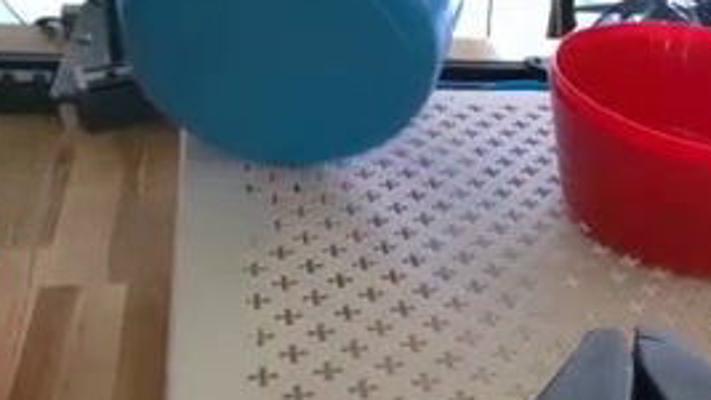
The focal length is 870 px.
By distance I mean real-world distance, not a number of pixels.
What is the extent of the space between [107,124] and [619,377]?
2.059 feet

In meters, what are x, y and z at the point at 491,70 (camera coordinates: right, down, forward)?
(0.124, -0.118, 0.784)

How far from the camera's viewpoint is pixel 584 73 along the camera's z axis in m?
0.308

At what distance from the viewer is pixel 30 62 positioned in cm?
73.7

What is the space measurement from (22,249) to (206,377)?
34.8 centimetres

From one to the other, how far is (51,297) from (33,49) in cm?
34.4

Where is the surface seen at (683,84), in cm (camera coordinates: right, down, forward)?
(12.9, -4.7, 32.7)

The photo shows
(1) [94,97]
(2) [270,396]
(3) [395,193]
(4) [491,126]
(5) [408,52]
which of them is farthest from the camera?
(1) [94,97]

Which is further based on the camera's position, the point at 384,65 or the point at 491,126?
the point at 491,126

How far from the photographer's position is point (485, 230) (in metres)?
0.287

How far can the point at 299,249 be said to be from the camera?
0.904 feet

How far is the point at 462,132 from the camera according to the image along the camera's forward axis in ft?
1.154

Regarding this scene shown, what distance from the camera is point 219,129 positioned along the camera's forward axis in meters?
0.294

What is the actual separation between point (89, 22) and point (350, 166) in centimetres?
52.1

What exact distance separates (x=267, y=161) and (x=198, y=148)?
4.0cm

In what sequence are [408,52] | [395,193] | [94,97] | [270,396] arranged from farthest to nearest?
1. [94,97]
2. [395,193]
3. [408,52]
4. [270,396]

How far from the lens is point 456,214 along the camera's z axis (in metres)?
0.297

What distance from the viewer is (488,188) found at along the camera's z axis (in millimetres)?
312

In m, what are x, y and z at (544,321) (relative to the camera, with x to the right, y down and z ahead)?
(0.055, 0.035, 0.246)

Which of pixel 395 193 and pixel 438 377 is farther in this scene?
pixel 395 193

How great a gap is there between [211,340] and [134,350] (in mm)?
241

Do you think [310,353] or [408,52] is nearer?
[310,353]

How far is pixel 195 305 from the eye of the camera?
251 mm
